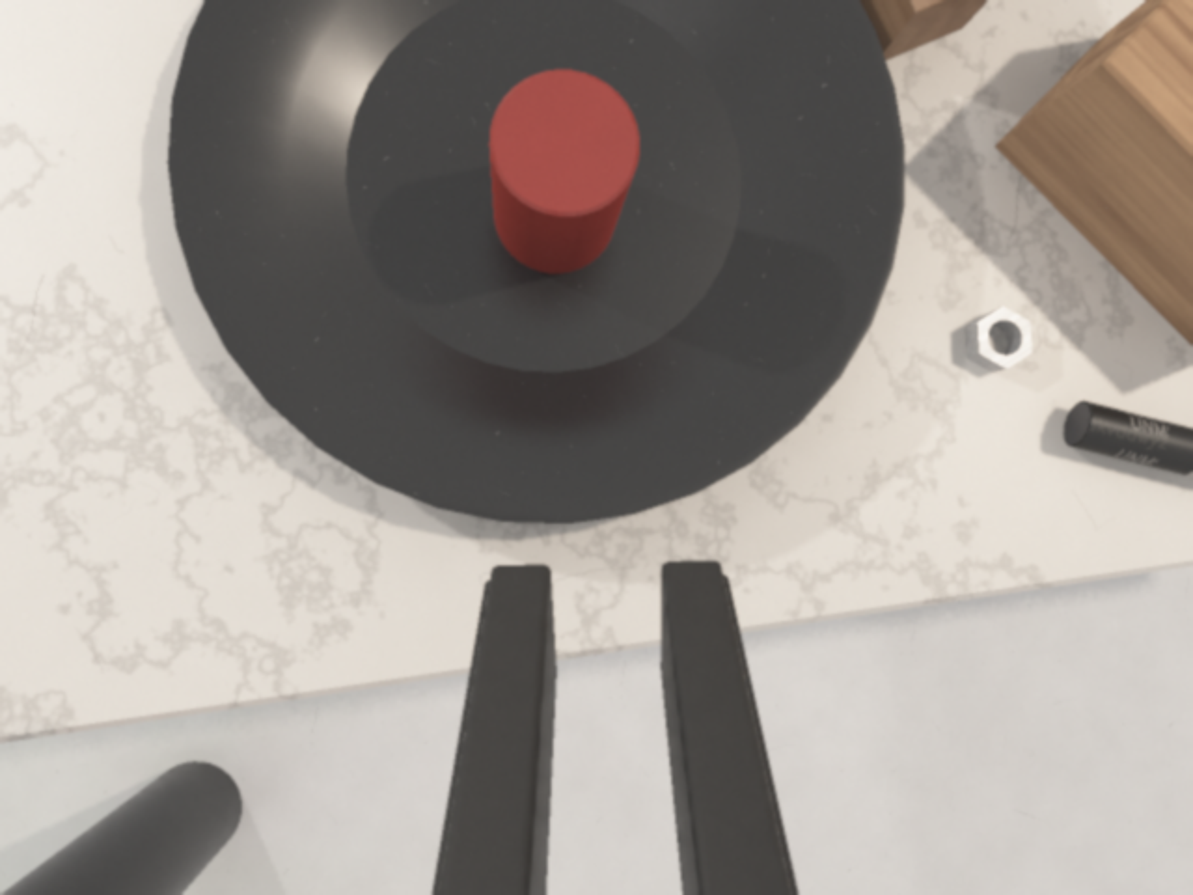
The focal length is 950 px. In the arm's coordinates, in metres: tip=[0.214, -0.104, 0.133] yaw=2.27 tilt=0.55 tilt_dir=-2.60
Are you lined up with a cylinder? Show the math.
Cylinder: pixel (560, 168)
Spot straight below the gripper: (540, 546)
Error right in the image ~ 0.004 m
Error up in the image ~ 0.089 m
Image right, in the arm's axes = (cos(yaw), sin(yaw)) = (cos(2.27), sin(2.27)) = (-0.644, 0.765)
Image up, in the arm's axes = (-sin(yaw), cos(yaw)) = (-0.765, -0.644)
Move = error right * image right + error up * image up = 0.004 * (-0.644, 0.765) + 0.089 * (-0.765, -0.644) = (-0.071, -0.054) m
Goal = tip + move = (0.214, -0.104) + (-0.071, -0.054) = (0.143, -0.158) m
Length of the move = sqrt((-0.071)**2 + (-0.054)**2) = 0.089 m
Lined up (within 0.02 m)? 0.089 >= 0.02, so no
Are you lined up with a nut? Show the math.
Nut: pixel (1013, 332)
Spot straight below the gripper: (540, 546)
Error right in the image ~ 0.143 m
Error up in the image ~ 0.059 m
Image right, in the arm's axes = (cos(yaw), sin(yaw)) = (cos(2.27), sin(2.27)) = (-0.644, 0.765)
Image up, in the arm's axes = (-sin(yaw), cos(yaw)) = (-0.765, -0.644)
Move = error right * image right + error up * image up = 0.143 * (-0.644, 0.765) + 0.059 * (-0.765, -0.644) = (-0.137, 0.071) m
Goal = tip + move = (0.214, -0.104) + (-0.137, 0.071) = (0.077, -0.033) m
Length of the move = sqrt((-0.137)**2 + 0.071**2) = 0.154 m
Lined up (within 0.02 m)? 0.154 >= 0.02, so no
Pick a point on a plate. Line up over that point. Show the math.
Plate: pixel (493, 347)
Spot straight below the gripper: (540, 546)
Error right in the image ~ -0.013 m
Error up in the image ~ 0.056 m
Image right, in the arm's axes = (cos(yaw), sin(yaw)) = (cos(2.27), sin(2.27)) = (-0.644, 0.765)
Image up, in the arm's axes = (-sin(yaw), cos(yaw)) = (-0.765, -0.644)
Move = error right * image right + error up * image up = -0.013 * (-0.644, 0.765) + 0.056 * (-0.765, -0.644) = (-0.034, -0.046) m
Goal = tip + move = (0.214, -0.104) + (-0.034, -0.046) = (0.180, -0.150) m
Length of the move = sqrt((-0.034)**2 + (-0.046)**2) = 0.057 m
Lined up before moving (within 0.02 m)? 0.057 >= 0.02, so no
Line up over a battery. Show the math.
Battery: pixel (1130, 437)
Spot straight below the gripper: (540, 546)
Error right in the image ~ 0.170 m
Error up in the image ~ 0.027 m
Image right, in the arm's axes = (cos(yaw), sin(yaw)) = (cos(2.27), sin(2.27)) = (-0.644, 0.765)
Image up, in the arm's axes = (-sin(yaw), cos(yaw)) = (-0.765, -0.644)
Move = error right * image right + error up * image up = 0.170 * (-0.644, 0.765) + 0.027 * (-0.765, -0.644) = (-0.130, 0.113) m
Goal = tip + move = (0.214, -0.104) + (-0.130, 0.113) = (0.084, 0.009) m
Length of the move = sqrt((-0.130)**2 + 0.113**2) = 0.172 m
Lined up before moving (within 0.02 m)? 0.172 >= 0.02, so no
